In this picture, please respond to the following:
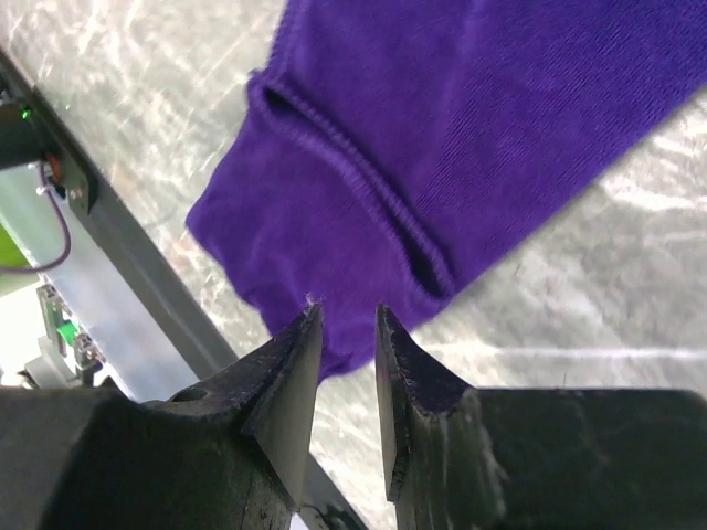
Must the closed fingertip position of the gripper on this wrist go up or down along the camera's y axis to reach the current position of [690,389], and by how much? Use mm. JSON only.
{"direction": "down", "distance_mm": 29}

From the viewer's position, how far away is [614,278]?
6.33 inches

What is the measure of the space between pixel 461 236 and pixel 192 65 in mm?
197

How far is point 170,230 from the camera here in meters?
0.386

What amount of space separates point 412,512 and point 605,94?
133 mm

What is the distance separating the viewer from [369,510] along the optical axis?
0.379 metres

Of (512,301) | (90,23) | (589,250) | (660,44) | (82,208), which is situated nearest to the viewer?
(660,44)

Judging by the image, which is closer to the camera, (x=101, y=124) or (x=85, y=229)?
(x=101, y=124)

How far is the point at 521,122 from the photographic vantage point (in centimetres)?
15.4

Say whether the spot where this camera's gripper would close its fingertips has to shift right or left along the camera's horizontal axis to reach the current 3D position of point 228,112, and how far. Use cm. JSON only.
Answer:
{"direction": "left", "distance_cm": 7.6}

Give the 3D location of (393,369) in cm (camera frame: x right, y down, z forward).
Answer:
(0.7, 2.2, 9.1)

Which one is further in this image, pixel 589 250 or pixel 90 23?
pixel 90 23

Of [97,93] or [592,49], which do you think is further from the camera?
[97,93]

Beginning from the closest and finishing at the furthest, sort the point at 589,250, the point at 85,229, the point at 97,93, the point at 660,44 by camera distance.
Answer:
the point at 660,44
the point at 589,250
the point at 97,93
the point at 85,229

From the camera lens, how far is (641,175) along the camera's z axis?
141mm

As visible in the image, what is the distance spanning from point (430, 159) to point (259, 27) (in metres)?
0.115

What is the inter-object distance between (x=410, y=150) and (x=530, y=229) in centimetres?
6.0

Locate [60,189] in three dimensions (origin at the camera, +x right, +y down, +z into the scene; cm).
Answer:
(-36.1, -8.8, 51.4)

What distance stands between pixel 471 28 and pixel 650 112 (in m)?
0.064

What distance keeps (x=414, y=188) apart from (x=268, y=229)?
0.378ft

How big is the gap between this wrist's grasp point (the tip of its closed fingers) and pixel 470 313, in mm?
85

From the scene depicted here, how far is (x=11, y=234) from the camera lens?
85.1 centimetres

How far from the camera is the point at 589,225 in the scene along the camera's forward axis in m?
0.158

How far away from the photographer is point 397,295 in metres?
0.222

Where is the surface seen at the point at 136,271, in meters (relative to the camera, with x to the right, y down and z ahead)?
(-0.248, 0.009, 0.475)

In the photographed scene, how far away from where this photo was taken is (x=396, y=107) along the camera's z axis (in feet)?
0.599

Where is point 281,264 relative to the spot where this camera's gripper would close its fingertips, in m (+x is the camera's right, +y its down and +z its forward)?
(-0.048, -0.017, 0.137)
